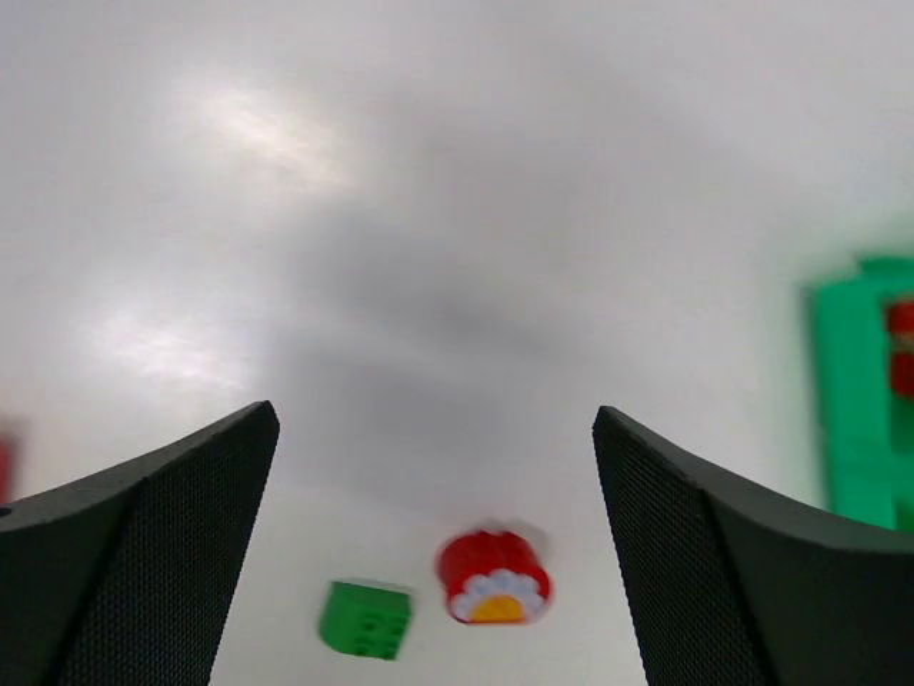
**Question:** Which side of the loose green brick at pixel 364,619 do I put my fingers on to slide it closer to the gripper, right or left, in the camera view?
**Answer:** left

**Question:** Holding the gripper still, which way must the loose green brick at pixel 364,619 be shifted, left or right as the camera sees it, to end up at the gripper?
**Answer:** right

